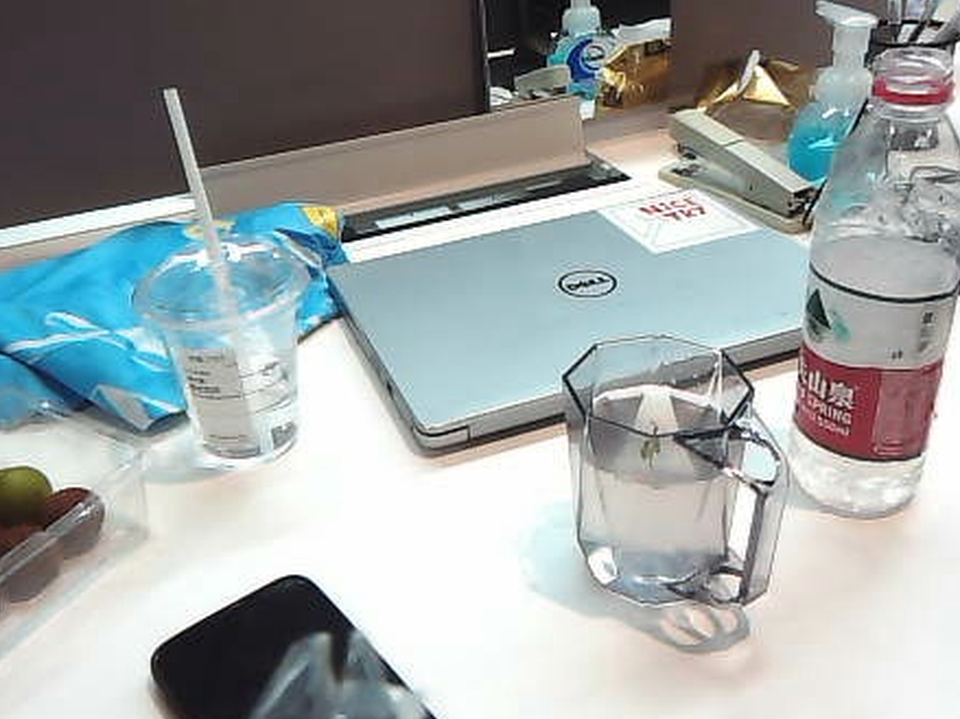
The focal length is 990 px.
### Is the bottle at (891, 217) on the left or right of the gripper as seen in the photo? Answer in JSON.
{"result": "right"}

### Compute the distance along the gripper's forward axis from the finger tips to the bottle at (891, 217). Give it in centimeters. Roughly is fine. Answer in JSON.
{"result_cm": 33}

